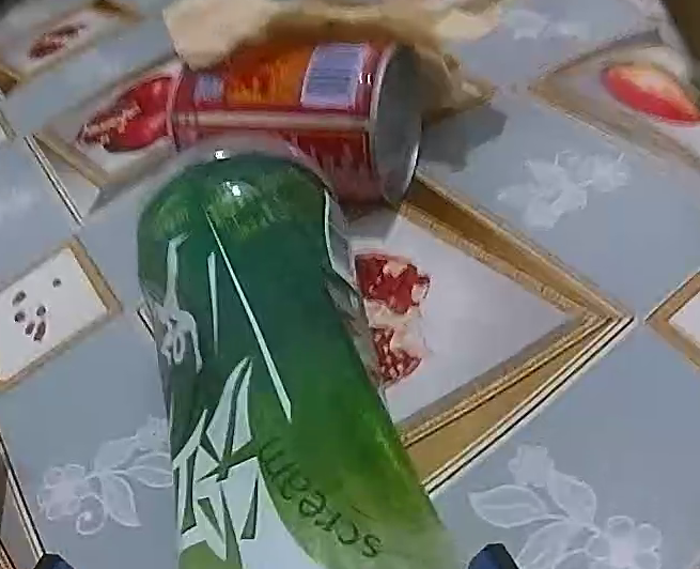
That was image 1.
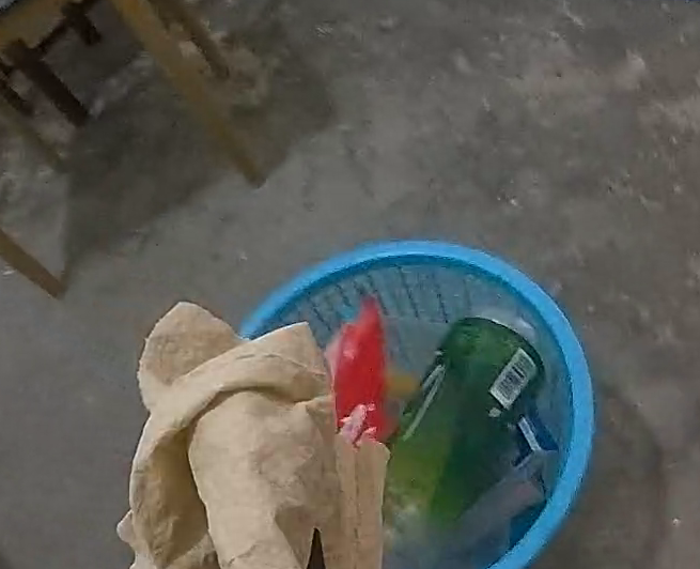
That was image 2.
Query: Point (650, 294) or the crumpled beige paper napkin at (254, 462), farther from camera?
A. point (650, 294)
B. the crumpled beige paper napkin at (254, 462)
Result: A
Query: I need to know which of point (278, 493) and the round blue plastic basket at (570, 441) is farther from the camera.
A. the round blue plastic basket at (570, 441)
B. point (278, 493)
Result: A
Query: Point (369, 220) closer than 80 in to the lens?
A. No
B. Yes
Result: B
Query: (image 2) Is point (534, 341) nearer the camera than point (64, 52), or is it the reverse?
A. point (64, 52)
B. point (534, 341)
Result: B
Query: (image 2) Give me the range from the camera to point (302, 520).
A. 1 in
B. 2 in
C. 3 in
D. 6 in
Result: C
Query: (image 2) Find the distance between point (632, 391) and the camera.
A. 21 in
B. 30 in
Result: A
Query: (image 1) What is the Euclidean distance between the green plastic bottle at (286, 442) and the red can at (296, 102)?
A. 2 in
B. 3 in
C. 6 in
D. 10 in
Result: C
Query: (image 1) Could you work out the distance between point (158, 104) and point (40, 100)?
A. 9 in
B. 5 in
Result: B
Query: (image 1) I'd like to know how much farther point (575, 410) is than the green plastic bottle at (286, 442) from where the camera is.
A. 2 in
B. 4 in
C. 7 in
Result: A
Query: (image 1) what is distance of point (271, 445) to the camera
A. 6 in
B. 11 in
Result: A
